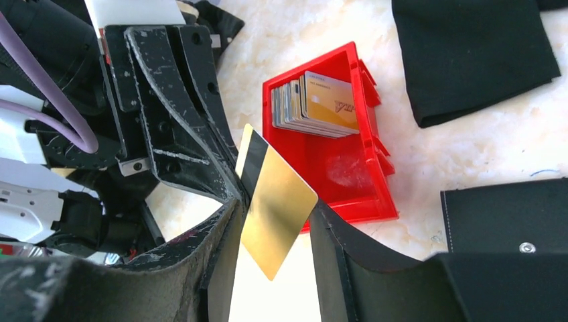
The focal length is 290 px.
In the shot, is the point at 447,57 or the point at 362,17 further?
the point at 362,17

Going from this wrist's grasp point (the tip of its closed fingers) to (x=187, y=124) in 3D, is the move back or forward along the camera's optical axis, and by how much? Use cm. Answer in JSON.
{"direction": "forward", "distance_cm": 2.0}

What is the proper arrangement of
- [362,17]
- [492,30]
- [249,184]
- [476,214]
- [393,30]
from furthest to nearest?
[362,17], [393,30], [492,30], [476,214], [249,184]

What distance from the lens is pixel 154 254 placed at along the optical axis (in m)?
0.08

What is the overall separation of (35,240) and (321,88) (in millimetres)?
435

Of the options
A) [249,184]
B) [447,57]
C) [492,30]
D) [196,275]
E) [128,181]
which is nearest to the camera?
[196,275]

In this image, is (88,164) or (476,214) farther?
(88,164)

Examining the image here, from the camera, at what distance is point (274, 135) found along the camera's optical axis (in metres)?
0.33

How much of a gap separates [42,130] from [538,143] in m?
0.43

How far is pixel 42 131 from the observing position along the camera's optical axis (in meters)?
0.25

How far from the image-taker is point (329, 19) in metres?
0.45

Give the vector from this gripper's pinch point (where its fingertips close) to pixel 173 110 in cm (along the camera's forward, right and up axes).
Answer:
(2.0, -6.1, 5.1)

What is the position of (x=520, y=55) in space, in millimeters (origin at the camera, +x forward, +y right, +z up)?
(265, 218, 99)

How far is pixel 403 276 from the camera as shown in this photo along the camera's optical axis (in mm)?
42

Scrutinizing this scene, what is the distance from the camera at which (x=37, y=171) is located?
1.444 ft

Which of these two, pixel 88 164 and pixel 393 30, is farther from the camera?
pixel 393 30

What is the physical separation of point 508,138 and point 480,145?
0.02 m

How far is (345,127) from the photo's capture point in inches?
12.44

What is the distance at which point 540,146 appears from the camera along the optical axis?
246mm

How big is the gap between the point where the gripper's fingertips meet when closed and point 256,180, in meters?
0.02

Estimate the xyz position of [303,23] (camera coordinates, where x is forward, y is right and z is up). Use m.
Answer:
(0.479, 0.031, 0.232)

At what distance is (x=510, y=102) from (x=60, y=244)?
579 millimetres

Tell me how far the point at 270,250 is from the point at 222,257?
0.07 metres

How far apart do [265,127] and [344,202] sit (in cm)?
12.4

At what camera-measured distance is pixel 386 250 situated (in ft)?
0.27

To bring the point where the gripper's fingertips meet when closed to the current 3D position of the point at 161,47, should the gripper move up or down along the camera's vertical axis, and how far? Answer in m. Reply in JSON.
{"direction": "up", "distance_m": 0.089}

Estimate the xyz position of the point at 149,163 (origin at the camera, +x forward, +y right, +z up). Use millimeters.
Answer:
(207, -97, 0)
